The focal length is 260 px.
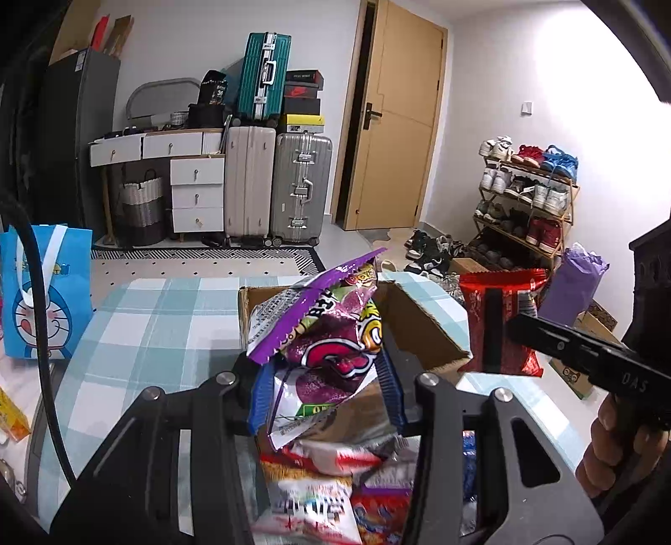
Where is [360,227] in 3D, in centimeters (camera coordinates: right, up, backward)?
(31.1, 39.5, -267.7)

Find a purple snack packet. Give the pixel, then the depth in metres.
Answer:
(331, 330), 0.104 metres

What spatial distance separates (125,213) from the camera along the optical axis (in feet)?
4.912

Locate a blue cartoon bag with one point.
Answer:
(45,293)

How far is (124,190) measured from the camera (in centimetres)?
139.7

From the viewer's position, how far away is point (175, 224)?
1.655 m

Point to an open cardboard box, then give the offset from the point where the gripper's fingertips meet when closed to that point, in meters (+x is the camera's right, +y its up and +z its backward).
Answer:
(424, 330), offset (0.130, -0.056, -0.202)

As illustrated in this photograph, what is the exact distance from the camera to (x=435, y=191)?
9.449 feet

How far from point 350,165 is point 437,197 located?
116.9cm

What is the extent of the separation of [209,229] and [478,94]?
9.644 ft

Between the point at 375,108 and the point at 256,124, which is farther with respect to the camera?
the point at 375,108

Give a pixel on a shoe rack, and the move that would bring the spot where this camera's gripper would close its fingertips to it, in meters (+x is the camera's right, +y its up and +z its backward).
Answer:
(528, 196), offset (1.323, 0.490, -1.168)

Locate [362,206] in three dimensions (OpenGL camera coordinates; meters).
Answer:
(0.334, 0.605, -2.584)

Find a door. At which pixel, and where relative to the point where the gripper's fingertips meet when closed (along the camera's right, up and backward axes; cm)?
(399, 117), offset (71.9, 157.8, -218.4)

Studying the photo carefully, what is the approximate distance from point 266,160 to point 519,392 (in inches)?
71.41

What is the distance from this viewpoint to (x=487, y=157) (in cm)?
164.1

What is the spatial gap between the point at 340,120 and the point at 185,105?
4.754 feet

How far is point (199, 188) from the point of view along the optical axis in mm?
1601

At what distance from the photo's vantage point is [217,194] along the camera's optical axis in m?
1.666

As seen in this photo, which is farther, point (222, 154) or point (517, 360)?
point (222, 154)

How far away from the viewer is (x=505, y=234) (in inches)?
60.35
